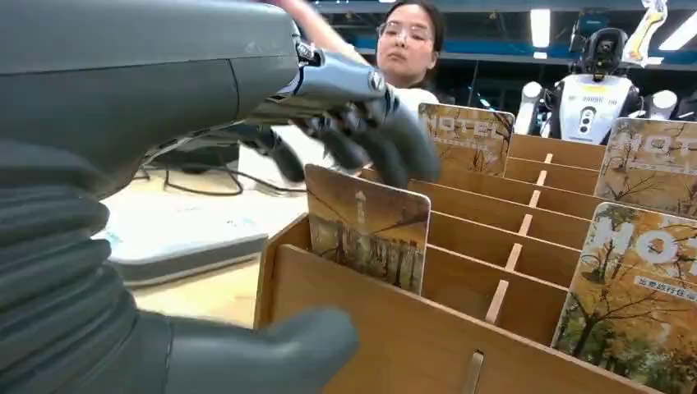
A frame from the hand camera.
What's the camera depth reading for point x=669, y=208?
14.9 cm
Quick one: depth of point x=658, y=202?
15.1 cm
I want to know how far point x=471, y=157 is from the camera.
17.9 cm
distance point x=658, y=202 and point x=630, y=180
1.4 cm
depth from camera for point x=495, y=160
17.4 cm
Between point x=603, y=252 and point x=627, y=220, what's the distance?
1.1 cm
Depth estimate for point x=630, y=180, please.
15.4 cm
